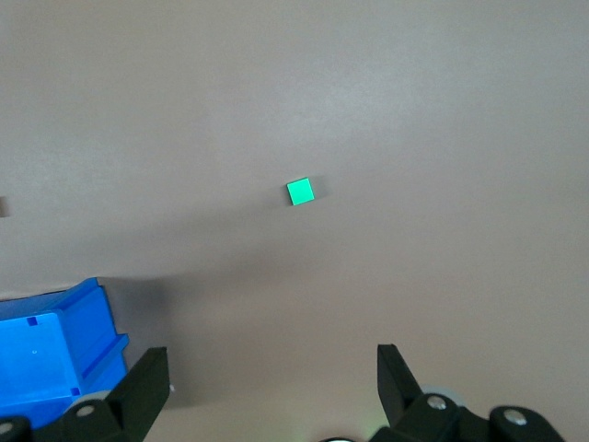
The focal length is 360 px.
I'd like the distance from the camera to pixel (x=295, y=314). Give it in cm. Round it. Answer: 64
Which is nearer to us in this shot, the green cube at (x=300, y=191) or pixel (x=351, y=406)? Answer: green cube at (x=300, y=191)
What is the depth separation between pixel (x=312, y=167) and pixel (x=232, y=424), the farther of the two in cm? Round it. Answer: 11
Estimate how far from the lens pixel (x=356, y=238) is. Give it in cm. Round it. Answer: 61
